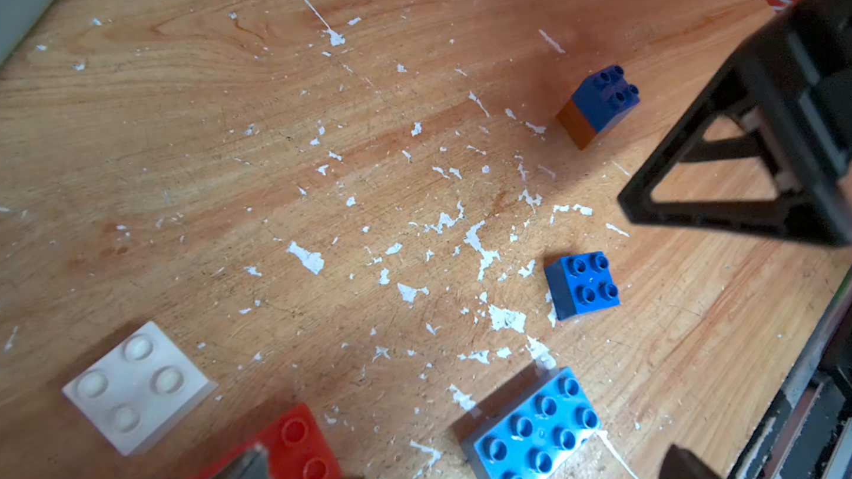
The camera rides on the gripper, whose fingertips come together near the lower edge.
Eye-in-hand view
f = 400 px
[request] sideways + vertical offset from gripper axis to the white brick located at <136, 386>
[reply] Move the gripper 11.8 centimetres to the left and 2.1 centimetres down.
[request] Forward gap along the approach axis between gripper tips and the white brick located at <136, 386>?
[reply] About 4.5 centimetres, forward only.
